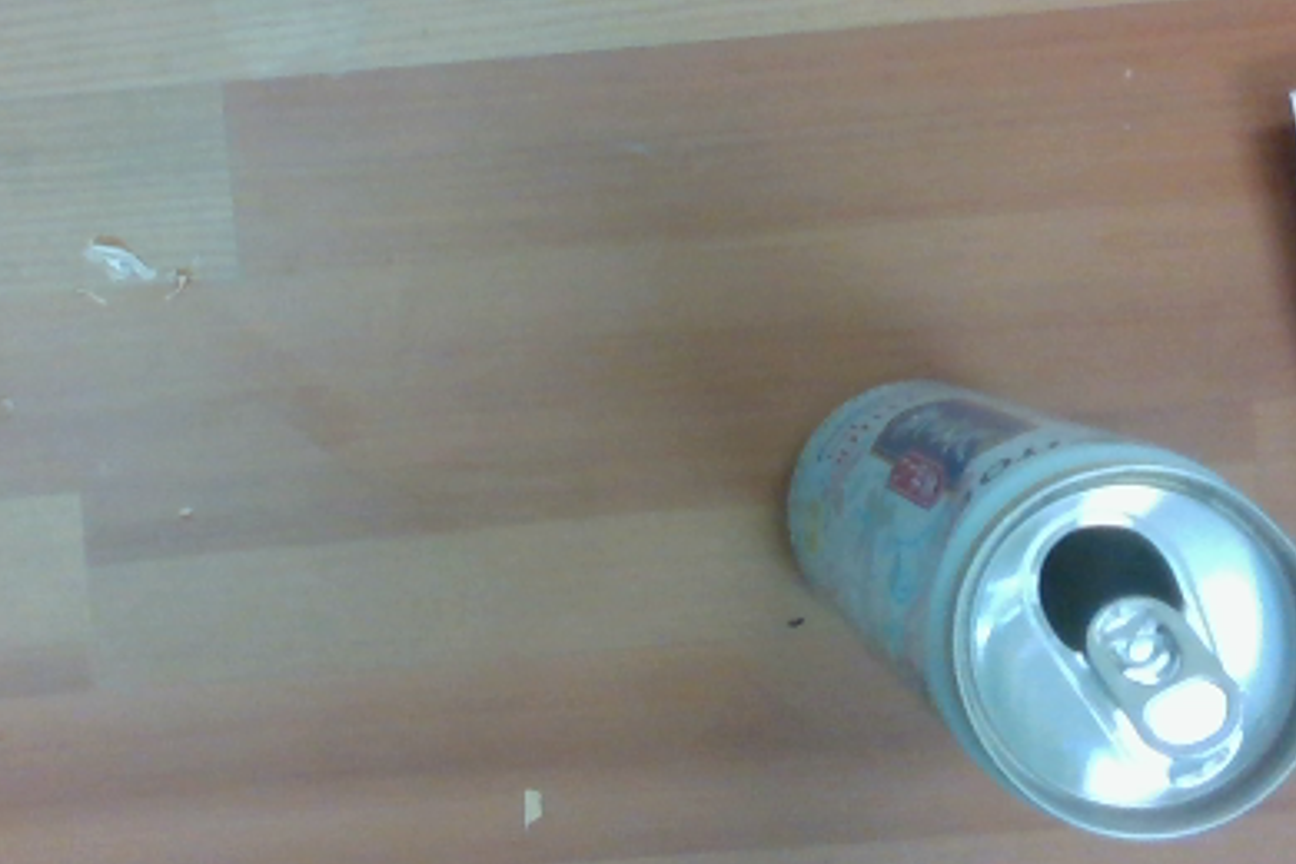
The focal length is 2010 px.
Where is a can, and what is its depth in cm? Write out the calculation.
Pixel: (1065, 609)
Endpoints: (950, 726), (1175, 455)
Apparent size = √((1175 − 950)² + (726 − 455)²) = 352 px
True size ≈ 5.0 cm
Depth = focal length × true size ÷ apparent size = 2010 × 5.0 ÷ 352 = 28.6 cm
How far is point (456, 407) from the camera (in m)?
0.434
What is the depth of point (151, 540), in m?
0.434
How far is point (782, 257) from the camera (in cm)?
43.3
